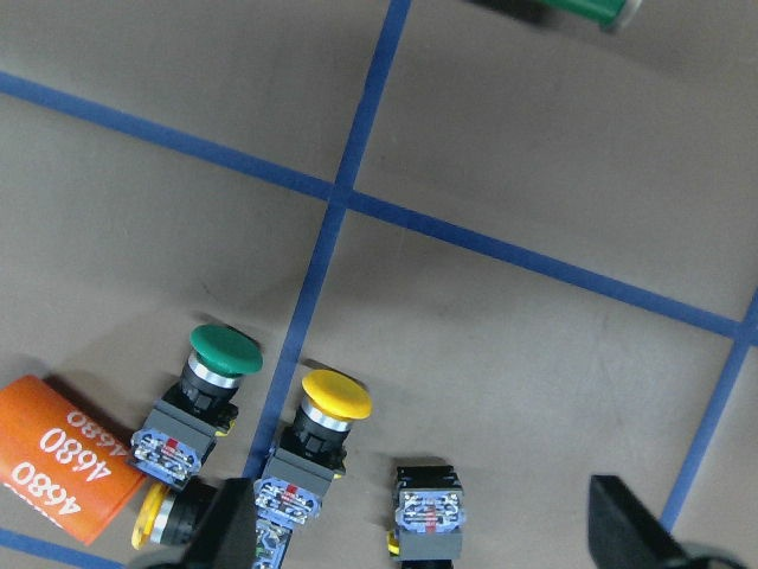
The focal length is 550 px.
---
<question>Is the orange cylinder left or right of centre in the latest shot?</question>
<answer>Left.</answer>
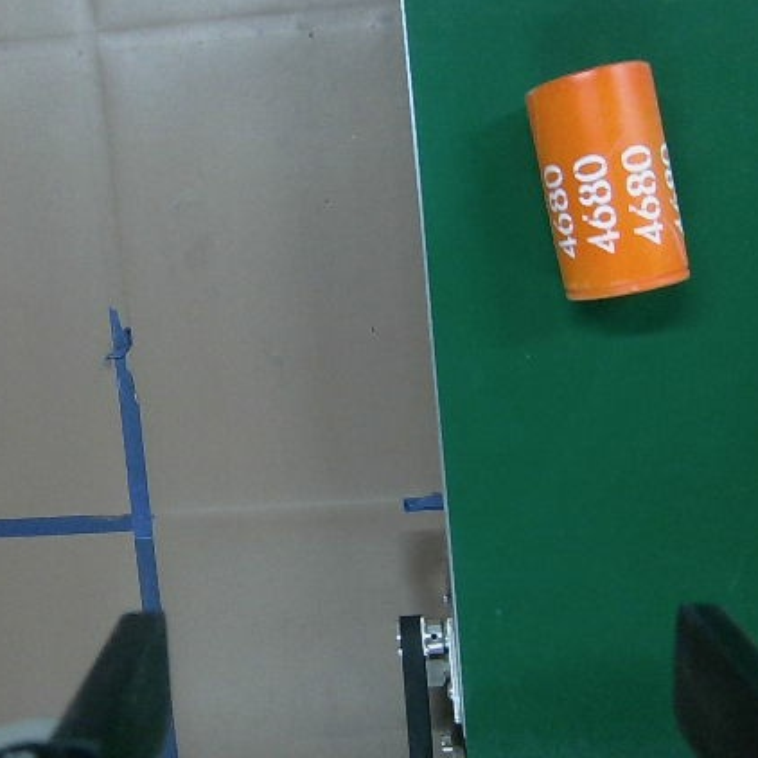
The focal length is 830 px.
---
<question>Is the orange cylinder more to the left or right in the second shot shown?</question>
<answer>Right.</answer>
